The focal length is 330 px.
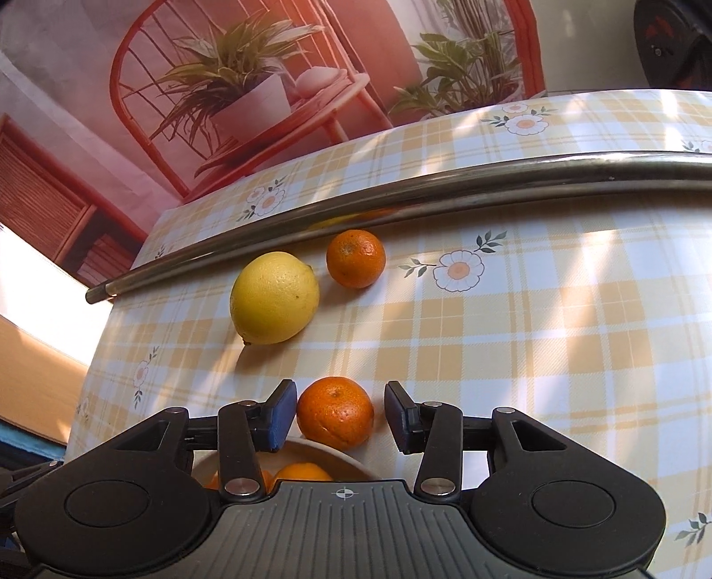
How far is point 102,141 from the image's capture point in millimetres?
409

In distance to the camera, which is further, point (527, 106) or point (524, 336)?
point (527, 106)

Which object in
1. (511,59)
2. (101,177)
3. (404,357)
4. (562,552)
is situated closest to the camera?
(562,552)

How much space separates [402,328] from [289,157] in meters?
0.506

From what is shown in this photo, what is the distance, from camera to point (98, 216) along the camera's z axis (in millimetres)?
493

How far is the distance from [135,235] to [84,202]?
132 millimetres

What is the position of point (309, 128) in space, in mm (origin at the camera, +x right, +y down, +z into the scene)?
(-58, -335, 544)

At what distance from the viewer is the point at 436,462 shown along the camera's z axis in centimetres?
6.5

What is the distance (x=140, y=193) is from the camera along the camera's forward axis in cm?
51.3

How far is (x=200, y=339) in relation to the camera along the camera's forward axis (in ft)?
0.908

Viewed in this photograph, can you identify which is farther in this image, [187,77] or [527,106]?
[187,77]

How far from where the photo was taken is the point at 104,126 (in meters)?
0.394

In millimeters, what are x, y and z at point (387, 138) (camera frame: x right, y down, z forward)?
(46, -172, 298)

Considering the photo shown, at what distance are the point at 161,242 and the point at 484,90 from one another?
0.729m

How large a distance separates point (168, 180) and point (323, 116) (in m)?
0.312

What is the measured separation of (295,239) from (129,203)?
1.537ft

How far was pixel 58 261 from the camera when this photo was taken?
1.646ft

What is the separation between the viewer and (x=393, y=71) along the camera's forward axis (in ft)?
1.707

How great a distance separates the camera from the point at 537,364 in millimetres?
140

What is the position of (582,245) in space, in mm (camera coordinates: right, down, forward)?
(140, -38, 152)

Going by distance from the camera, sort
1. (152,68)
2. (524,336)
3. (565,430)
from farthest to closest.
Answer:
1. (152,68)
2. (524,336)
3. (565,430)

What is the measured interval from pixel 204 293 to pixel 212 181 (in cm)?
35.6
